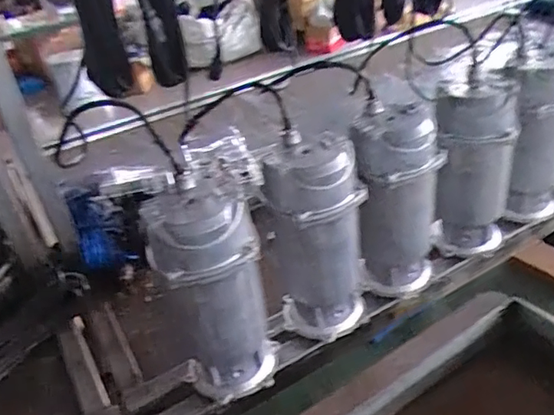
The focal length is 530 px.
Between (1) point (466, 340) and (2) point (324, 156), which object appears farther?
(1) point (466, 340)

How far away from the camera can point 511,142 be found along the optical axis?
815 millimetres

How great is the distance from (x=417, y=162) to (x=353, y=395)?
33.8 cm

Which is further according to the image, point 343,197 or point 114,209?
point 114,209

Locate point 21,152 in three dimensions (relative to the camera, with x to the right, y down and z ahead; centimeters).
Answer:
(-46.4, -10.0, 97.7)

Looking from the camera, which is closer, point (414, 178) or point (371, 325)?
point (414, 178)

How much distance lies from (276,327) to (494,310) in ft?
1.14

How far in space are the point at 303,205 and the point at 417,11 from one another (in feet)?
2.17

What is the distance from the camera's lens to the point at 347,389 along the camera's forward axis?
74.3cm

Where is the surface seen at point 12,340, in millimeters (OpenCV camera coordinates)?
(-437, 221, 886)

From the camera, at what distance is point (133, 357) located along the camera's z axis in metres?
0.91

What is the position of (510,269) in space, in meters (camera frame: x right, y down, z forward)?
(0.753, 0.200, 1.676)

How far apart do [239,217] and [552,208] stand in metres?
0.68

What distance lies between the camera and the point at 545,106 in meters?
0.85

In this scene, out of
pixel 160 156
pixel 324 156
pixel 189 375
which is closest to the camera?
pixel 324 156

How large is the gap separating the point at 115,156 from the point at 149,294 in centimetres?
64.5

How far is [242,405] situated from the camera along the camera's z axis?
29.73 inches

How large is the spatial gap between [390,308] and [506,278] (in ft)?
3.31

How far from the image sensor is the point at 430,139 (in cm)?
74.3

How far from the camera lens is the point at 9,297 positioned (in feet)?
3.02

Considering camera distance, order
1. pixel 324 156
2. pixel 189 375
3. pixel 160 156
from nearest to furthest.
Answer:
1. pixel 324 156
2. pixel 189 375
3. pixel 160 156

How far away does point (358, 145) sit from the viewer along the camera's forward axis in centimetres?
73.1

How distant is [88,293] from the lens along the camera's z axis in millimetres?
938
